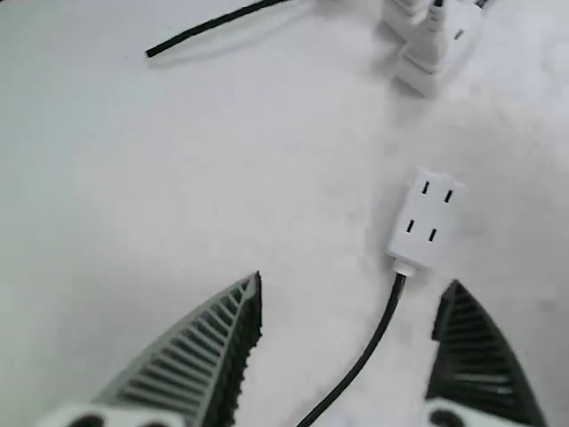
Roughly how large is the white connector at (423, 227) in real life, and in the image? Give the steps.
Actual size ≈ 5.5 cm
Edge pixels: (406, 275), (444, 175)
Size in pixels = sqrt((444 - 406)^2 + (275 - 175)^2) = 107 px
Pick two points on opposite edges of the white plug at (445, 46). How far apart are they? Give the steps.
Actual size ≈ 3.0 cm
Edge pixels: (417, 27), (465, 59)
Size in pixels = sqrt((465 - 417)^2 + (59 - 27)^2) = 58 px
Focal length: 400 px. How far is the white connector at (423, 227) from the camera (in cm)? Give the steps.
Distance = focal length * actual size / size in pixels = 400 * 5.5 / 107 = 20.6 cm
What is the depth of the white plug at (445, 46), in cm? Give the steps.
Distance = focal length * actual size / size in pixels = 400 * 3.0 / 58 = 20.7 cm
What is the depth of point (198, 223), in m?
0.232
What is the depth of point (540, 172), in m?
0.200
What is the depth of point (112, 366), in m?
0.235
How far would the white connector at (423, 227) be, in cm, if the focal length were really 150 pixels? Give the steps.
Distance = focal length * actual size / size in pixels = 150 * 5.5 / 107 = 7.7 cm
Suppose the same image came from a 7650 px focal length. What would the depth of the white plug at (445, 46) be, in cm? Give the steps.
Distance = focal length * actual size / size in pixels = 7650 * 3.0 / 58 = 395.7 cm
